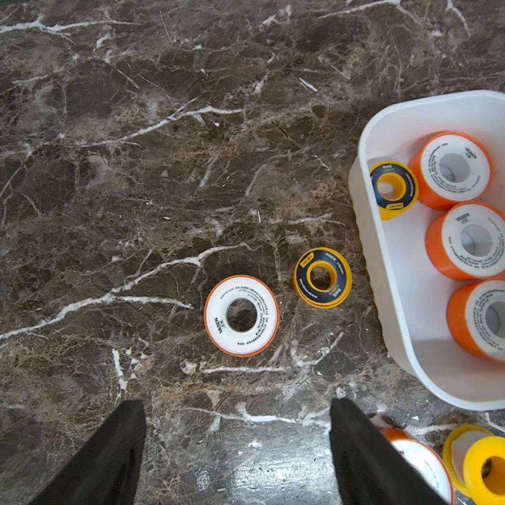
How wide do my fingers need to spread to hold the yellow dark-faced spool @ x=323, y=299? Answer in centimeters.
Around 5.7 centimeters.
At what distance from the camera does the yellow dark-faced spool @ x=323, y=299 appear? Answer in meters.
Around 0.275 meters.
